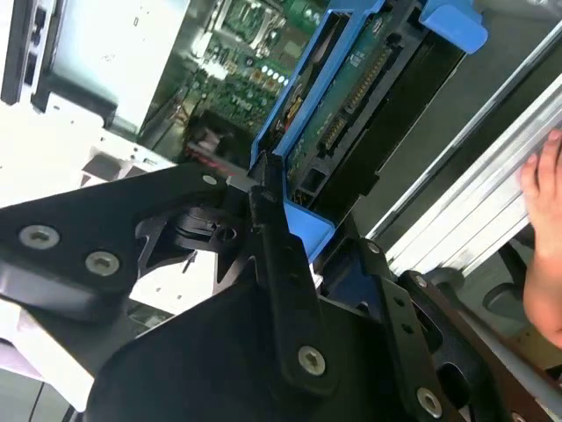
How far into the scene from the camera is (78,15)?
0.819 feet

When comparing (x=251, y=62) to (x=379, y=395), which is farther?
(x=251, y=62)

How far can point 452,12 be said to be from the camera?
0.097 meters

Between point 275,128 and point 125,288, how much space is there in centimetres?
14.0

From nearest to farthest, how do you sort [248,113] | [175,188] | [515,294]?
[175,188] < [248,113] < [515,294]

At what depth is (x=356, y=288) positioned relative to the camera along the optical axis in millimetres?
111

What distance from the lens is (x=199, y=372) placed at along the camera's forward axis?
6.0 centimetres

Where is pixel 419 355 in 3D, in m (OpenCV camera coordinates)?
(0.031, 0.032, 0.077)

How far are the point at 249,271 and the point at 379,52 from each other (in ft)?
0.256

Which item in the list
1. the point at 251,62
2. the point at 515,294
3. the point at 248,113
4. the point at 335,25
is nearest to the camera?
the point at 335,25

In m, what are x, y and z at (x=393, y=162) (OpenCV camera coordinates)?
(0.128, -0.053, 0.389)

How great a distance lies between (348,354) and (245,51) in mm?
382

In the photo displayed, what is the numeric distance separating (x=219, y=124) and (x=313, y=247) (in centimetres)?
26.7

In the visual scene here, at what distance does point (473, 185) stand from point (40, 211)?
551mm

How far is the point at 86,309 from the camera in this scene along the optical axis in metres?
0.062

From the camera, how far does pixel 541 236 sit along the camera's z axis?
513mm

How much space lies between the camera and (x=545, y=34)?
9.89 inches

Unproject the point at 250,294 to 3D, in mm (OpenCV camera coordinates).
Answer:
(-7, 20, 80)

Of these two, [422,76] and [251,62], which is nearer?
[422,76]

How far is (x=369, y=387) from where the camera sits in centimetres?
7.0

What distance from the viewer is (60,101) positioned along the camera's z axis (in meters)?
0.273

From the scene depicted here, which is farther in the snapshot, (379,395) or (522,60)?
(522,60)

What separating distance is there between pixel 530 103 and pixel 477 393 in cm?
26.4
